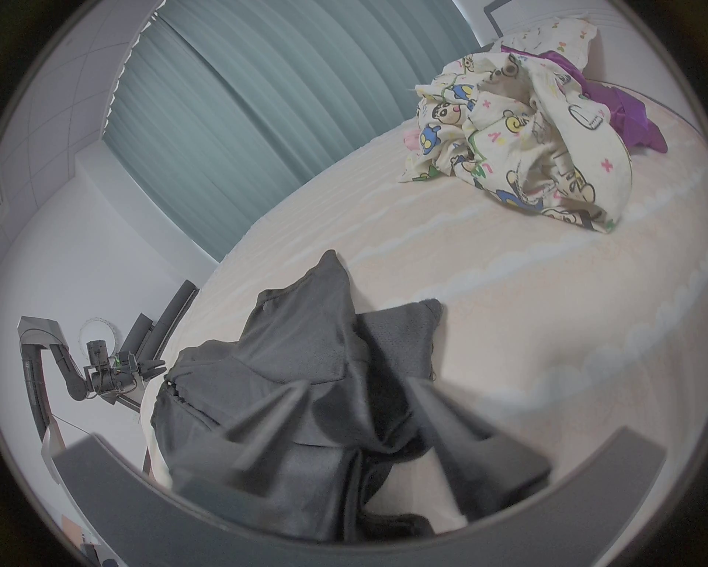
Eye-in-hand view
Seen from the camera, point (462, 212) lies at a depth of one hundred fifty-nine millimetres.
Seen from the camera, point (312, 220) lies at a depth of four hundred nine millimetres.
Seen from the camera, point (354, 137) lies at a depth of one thousand one hundred fifty-two millimetres.
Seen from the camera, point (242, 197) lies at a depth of one thousand five hundred sixty-one millimetres.
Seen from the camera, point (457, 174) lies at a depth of one hundred ninety-eight millimetres.
